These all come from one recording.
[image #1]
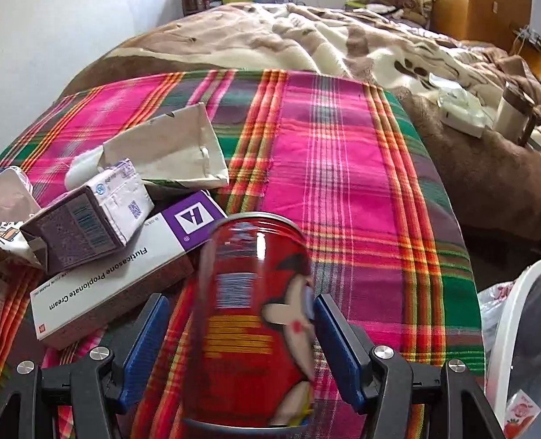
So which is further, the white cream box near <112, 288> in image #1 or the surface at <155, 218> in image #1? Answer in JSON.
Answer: {"estimate": "surface at <155, 218> in image #1"}
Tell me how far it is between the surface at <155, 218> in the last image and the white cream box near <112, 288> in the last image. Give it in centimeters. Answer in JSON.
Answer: {"estimate_cm": 4.8}
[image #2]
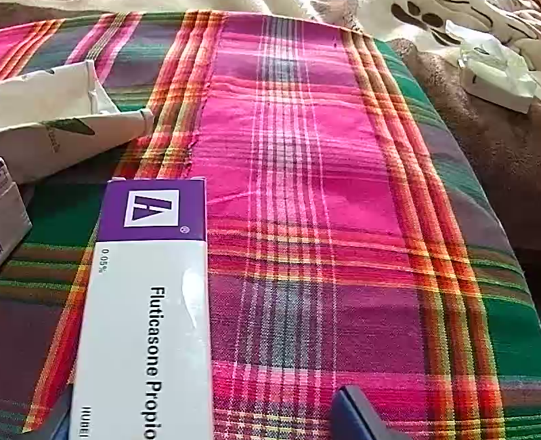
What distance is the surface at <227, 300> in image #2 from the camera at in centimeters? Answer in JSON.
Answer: {"estimate_cm": 13.8}
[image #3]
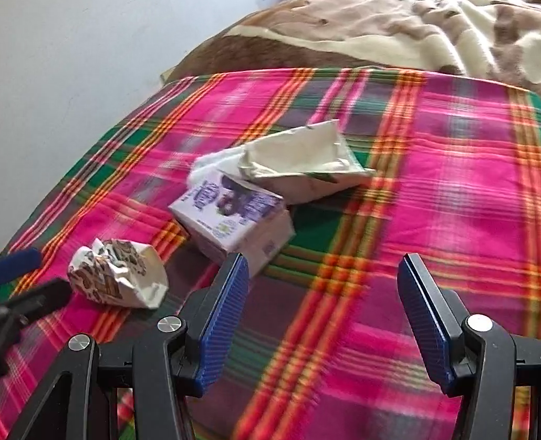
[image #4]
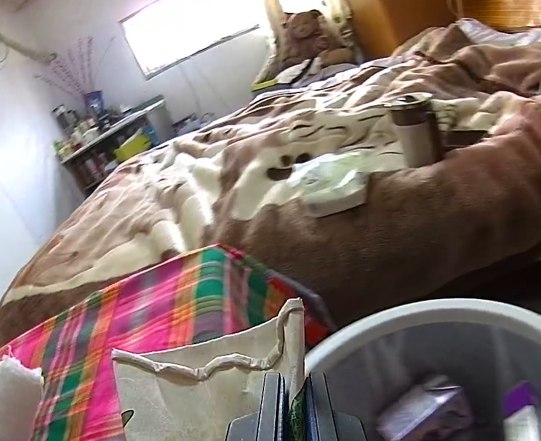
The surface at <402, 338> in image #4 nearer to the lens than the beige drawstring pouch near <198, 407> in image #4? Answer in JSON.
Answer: {"estimate": false}
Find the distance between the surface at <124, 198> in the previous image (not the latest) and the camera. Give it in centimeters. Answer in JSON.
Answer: {"estimate_cm": 31.2}
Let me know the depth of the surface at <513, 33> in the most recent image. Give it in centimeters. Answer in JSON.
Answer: {"estimate_cm": 113.3}
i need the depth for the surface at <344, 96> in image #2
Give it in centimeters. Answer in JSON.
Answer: {"estimate_cm": 24.8}
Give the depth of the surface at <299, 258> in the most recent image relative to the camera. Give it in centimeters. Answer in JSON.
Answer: {"estimate_cm": 56.7}
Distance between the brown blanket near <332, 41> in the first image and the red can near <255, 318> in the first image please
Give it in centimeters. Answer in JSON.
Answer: {"estimate_cm": 74.7}
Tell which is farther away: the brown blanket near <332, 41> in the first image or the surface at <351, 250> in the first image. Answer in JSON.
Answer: {"estimate": "brown blanket near <332, 41> in the first image"}
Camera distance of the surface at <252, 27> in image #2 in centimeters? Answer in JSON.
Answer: {"estimate_cm": 31.2}
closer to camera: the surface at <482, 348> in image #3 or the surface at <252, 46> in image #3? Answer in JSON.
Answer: {"estimate": "surface at <482, 348> in image #3"}
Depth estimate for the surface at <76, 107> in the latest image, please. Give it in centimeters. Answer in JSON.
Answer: {"estimate_cm": 250.7}
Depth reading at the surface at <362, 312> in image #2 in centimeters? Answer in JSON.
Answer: {"estimate_cm": 14.0}
